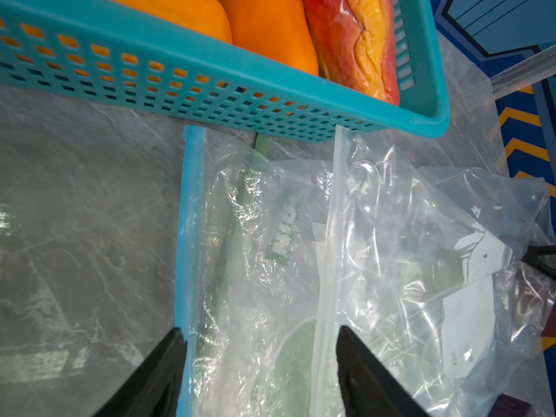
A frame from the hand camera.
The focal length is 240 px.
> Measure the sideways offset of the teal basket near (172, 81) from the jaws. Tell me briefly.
Just about 5 centimetres left.
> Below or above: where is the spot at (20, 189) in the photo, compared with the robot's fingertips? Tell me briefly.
The spot at (20, 189) appears above the robot's fingertips in the photo.
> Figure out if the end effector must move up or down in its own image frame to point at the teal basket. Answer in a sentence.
Nudge it up.
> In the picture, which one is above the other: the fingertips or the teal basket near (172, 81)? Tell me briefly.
In the picture, the teal basket near (172, 81) is above the fingertips.
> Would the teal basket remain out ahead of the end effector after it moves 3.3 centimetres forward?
yes
